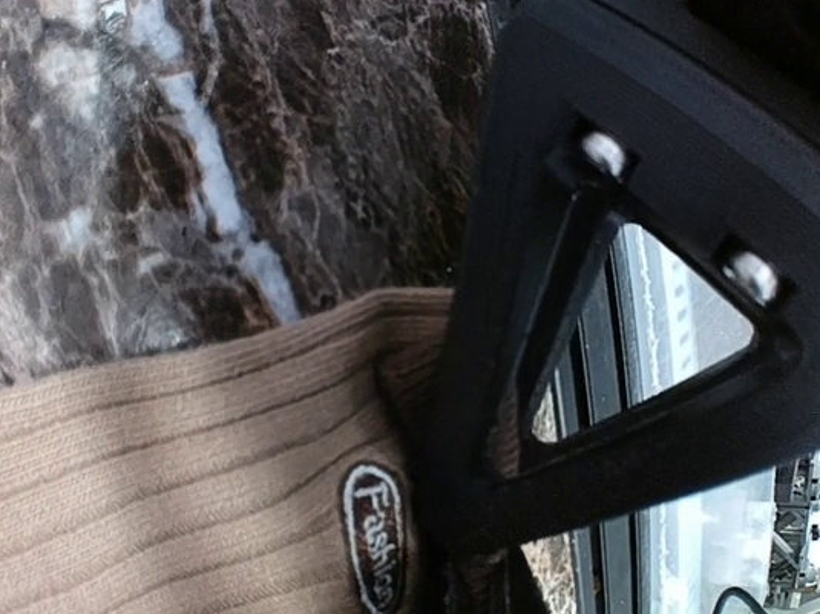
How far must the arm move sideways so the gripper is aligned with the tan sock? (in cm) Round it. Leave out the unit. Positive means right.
-4

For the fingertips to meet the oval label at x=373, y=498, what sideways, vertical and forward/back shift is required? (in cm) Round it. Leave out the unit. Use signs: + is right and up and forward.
(-2, 3, -1)

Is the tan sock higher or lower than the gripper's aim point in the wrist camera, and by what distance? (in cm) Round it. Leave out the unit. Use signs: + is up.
4

